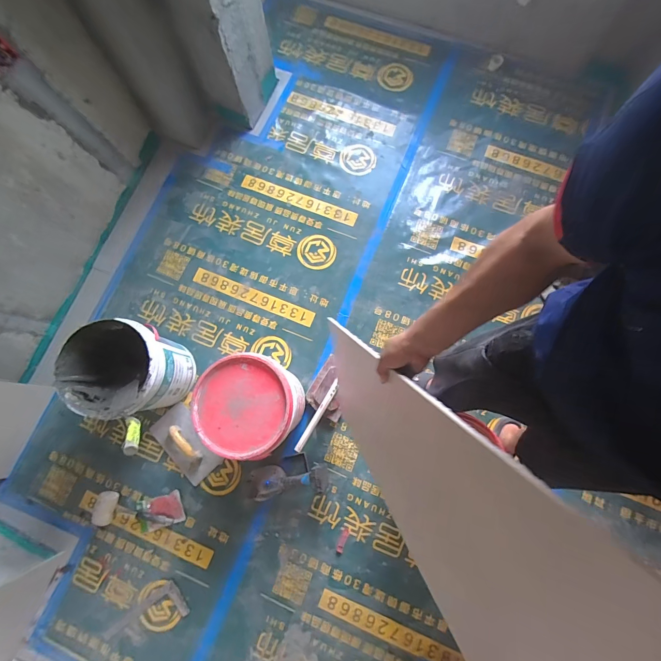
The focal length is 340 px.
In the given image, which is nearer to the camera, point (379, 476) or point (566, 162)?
point (379, 476)

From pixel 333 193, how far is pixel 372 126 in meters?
0.387

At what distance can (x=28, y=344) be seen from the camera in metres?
1.337

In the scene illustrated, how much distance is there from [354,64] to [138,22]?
0.984 meters

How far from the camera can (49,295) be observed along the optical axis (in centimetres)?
133.5

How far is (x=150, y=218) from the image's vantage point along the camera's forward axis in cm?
148.9

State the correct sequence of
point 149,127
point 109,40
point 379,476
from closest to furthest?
point 379,476 → point 109,40 → point 149,127

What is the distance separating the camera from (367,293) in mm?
1434

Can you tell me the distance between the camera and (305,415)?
1.289 metres

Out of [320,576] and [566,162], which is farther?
[566,162]

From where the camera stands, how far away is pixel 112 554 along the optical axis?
1.281 m

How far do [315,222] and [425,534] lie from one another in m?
1.222

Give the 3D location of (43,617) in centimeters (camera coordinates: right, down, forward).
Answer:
(-103.3, 103.2, 123.0)

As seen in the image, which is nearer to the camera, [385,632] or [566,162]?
[385,632]

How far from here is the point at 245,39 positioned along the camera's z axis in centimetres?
124.2

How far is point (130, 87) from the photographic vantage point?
4.072 ft

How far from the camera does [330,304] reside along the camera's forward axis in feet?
4.671

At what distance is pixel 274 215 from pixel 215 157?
0.386 m

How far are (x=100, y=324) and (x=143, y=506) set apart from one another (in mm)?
721

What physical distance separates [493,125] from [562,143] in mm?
318

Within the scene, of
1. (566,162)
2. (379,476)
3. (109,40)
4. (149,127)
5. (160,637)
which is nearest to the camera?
(379,476)

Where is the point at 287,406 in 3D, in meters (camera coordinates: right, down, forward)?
(-0.129, 0.226, 1.012)

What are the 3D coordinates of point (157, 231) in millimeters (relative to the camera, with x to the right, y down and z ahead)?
(-765, -438, 1490)
